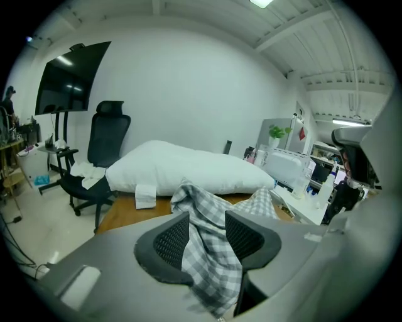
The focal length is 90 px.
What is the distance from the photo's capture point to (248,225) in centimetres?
6.6

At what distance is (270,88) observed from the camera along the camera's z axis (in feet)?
3.690

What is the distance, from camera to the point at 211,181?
0.922 ft

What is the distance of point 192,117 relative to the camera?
40.77 inches

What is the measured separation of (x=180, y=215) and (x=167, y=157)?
0.813 feet

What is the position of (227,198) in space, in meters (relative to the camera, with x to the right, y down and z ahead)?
(0.095, 0.136, 0.337)

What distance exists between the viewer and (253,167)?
0.427 meters

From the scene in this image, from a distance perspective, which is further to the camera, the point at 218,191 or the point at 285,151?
the point at 285,151

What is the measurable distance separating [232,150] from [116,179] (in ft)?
4.256

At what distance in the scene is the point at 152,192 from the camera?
8.01 inches

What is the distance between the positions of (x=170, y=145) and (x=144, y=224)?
470 mm

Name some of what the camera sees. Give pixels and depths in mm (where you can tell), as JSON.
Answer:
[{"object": "cloth", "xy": [210, 258]}, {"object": "pillow", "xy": [187, 167], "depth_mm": 283}, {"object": "table", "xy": [119, 211], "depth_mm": 163}]

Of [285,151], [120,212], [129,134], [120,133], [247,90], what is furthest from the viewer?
[247,90]

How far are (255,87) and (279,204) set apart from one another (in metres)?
1.554

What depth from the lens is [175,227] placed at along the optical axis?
78mm

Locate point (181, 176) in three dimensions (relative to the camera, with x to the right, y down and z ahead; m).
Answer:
(-0.056, 0.038, 0.250)

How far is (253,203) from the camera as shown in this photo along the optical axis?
210mm

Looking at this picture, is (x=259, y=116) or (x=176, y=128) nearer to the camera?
(x=176, y=128)
